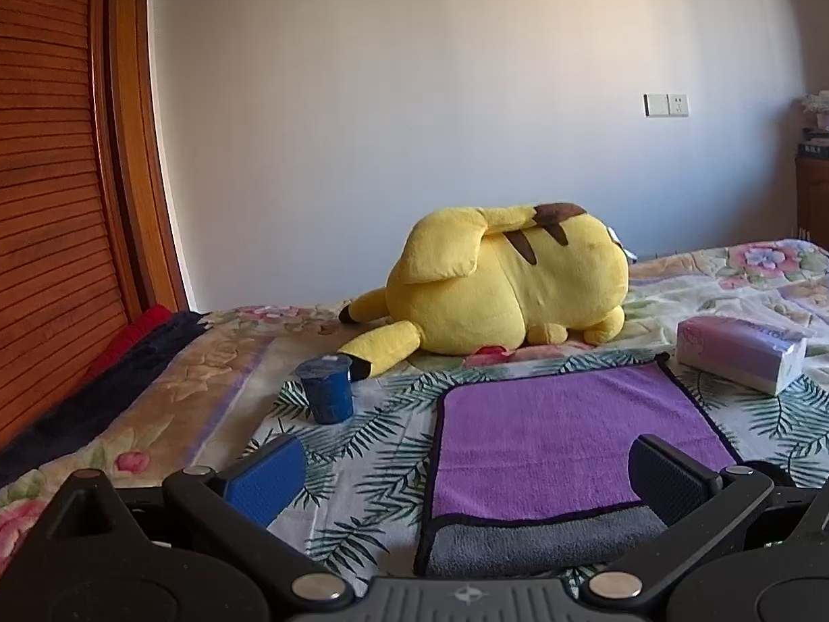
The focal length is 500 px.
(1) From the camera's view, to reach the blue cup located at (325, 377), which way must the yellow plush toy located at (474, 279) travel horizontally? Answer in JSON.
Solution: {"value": "left"}
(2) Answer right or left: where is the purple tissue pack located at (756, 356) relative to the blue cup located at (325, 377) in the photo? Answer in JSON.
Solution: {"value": "right"}
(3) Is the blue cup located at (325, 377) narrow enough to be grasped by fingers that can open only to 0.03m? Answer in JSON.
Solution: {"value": false}
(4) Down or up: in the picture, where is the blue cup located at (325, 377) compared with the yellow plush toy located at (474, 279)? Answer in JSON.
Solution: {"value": "down"}
